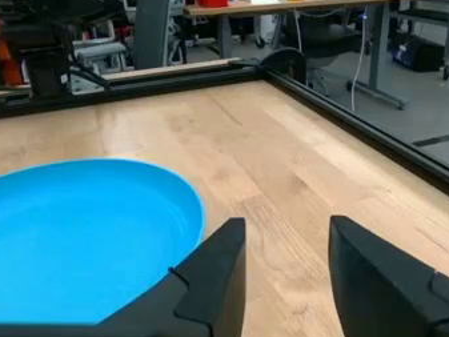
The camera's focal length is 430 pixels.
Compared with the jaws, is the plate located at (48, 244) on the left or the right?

left

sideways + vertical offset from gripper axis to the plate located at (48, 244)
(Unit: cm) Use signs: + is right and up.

[-17.4, -13.5]

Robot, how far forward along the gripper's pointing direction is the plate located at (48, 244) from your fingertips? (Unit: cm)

21.4

